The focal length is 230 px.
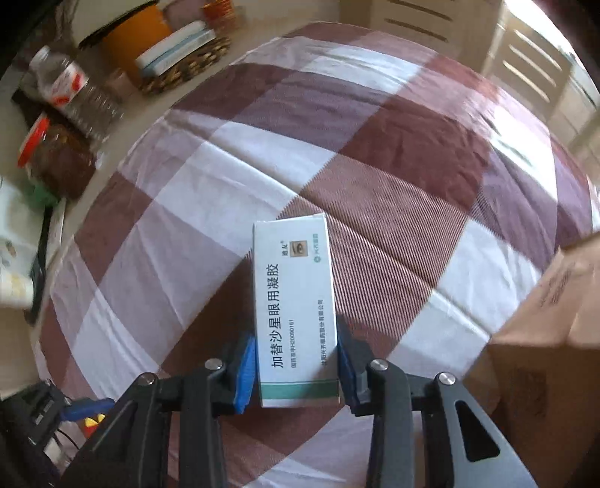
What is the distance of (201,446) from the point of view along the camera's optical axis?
0.125 ft

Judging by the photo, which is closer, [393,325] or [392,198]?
[393,325]

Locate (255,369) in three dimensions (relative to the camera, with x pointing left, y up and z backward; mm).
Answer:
(20, -56, -91)

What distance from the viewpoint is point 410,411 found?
0.163ft

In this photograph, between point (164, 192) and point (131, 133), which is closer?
point (164, 192)

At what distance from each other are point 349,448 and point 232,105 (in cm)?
30.4

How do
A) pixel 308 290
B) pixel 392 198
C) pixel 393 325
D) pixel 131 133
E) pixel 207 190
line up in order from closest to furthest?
1. pixel 308 290
2. pixel 393 325
3. pixel 392 198
4. pixel 207 190
5. pixel 131 133

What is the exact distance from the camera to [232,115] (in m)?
0.193

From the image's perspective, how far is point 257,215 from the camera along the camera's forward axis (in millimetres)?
154

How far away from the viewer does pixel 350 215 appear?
0.146m

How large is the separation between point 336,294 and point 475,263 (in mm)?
102

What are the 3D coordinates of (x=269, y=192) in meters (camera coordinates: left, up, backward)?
(0.021, 0.036, -0.159)

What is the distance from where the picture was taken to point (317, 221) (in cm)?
11.1

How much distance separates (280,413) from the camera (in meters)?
0.113

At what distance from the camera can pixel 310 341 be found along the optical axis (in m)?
0.095

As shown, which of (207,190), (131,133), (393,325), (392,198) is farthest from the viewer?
(131,133)

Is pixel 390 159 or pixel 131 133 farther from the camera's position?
pixel 131 133

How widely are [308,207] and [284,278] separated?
0.206 feet

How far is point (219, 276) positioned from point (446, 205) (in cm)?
16.6

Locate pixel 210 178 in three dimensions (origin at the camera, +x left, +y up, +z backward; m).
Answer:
(0.071, 0.053, -0.171)

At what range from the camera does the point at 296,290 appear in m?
0.102

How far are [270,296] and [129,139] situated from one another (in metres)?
0.291

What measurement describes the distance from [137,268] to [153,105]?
0.817 ft
